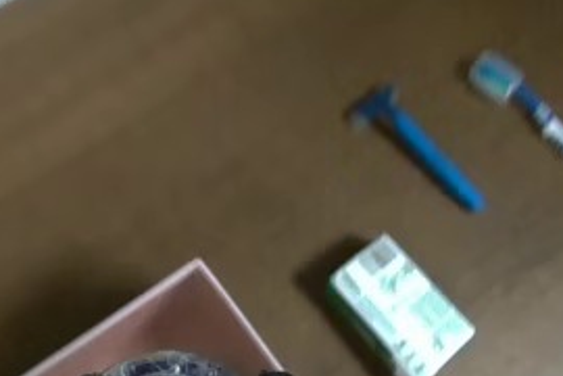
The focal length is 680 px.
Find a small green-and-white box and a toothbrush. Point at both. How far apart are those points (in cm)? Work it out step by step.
Small green-and-white box: pixel (393, 303), depth ≈ 44.0 cm
Toothbrush: pixel (495, 76), depth ≈ 52.6 cm
Offset across the image ≈ 19.2 cm
Depth offset = 52.6 − 44.0 = 8.6 cm
Total distance = √(offset across the image² + depth offset²) = √(19.2² + 8.6²) = 21.0 cm
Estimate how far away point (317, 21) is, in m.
0.560
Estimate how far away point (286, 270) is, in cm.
47.7
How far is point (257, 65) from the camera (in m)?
0.543
